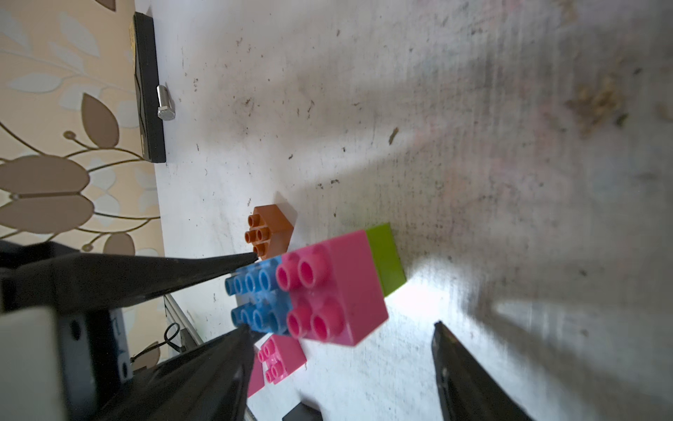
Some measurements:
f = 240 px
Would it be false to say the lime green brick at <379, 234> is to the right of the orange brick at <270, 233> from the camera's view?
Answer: no
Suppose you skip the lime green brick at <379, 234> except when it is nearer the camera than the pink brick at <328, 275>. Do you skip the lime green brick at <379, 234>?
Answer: yes
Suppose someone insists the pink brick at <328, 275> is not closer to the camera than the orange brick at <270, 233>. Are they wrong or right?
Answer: wrong
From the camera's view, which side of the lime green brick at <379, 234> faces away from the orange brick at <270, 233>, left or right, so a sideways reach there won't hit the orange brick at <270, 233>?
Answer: right
